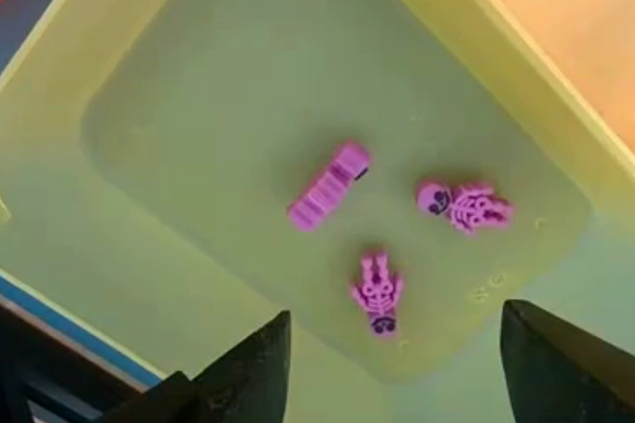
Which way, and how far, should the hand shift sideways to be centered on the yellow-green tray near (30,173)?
left by 9.9 centimeters

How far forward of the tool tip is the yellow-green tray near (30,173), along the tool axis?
6.5 centimeters

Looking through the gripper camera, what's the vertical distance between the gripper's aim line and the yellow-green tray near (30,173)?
up by 1.5 centimeters

